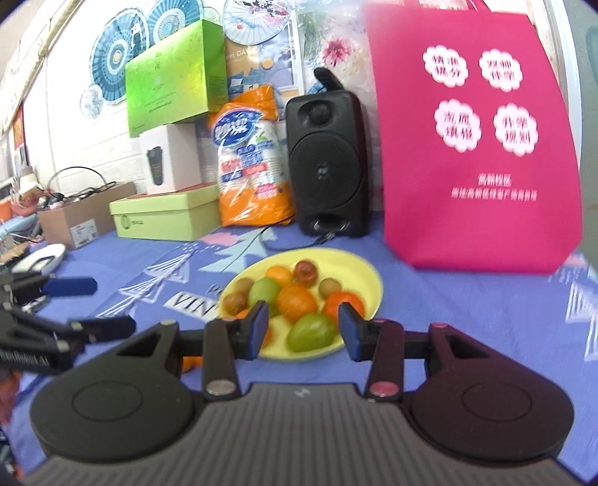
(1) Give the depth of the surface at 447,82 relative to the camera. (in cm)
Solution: 29.9 centimeters
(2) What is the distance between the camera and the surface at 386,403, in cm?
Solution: 5.0 centimeters
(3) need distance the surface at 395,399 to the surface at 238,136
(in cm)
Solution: 51.7 centimeters
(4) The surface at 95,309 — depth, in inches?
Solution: 12.7 inches
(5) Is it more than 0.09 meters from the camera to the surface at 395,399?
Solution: Nope
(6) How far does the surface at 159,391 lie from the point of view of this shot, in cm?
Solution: 4.8 centimeters
